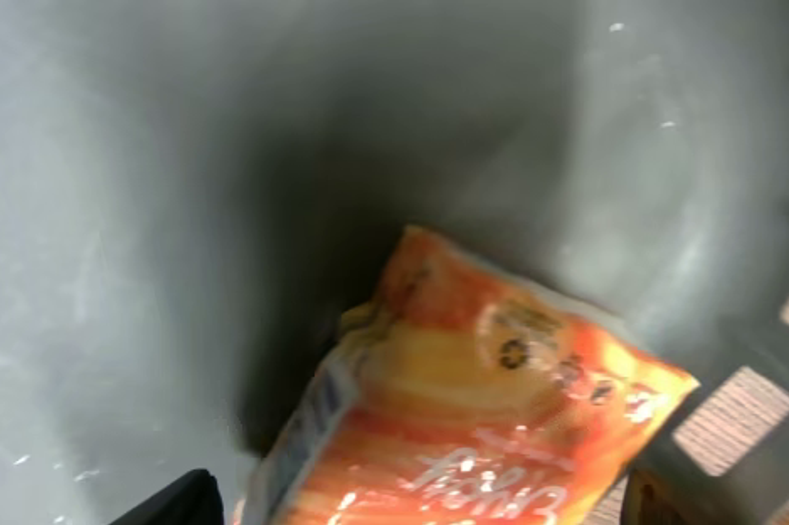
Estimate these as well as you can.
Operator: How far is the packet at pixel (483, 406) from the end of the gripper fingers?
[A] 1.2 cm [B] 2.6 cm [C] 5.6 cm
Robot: [B]
